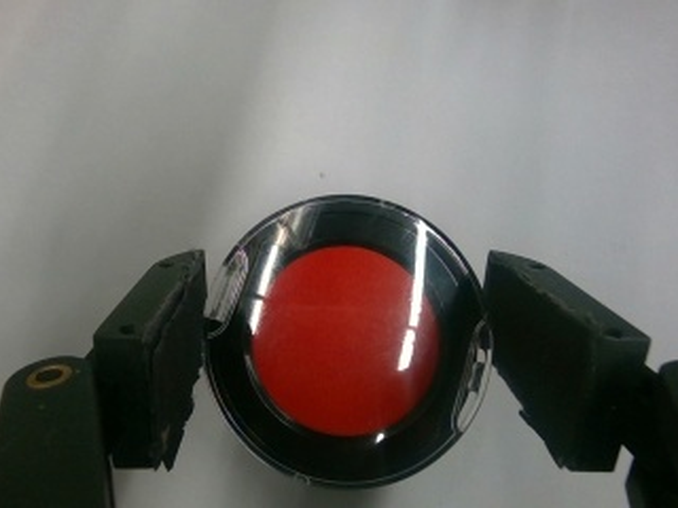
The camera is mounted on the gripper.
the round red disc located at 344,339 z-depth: 8.8 cm
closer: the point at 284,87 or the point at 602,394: the point at 602,394
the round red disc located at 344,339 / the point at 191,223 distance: 7.8 cm
